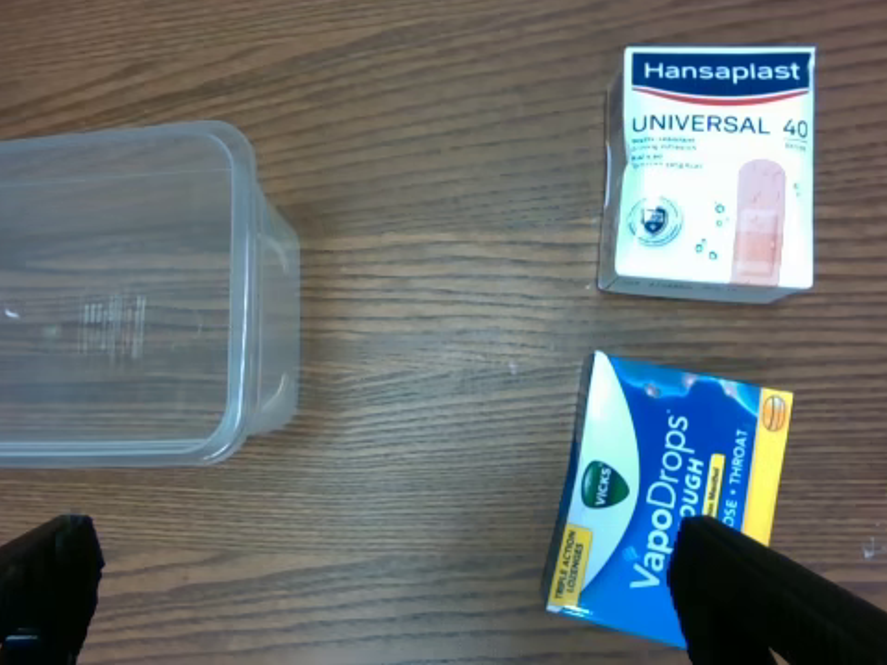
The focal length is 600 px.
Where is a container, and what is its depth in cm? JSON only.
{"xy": [95, 351], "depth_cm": 34.0}
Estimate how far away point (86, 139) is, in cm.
24.5
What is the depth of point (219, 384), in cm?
32.4
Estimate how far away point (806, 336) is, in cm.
27.4
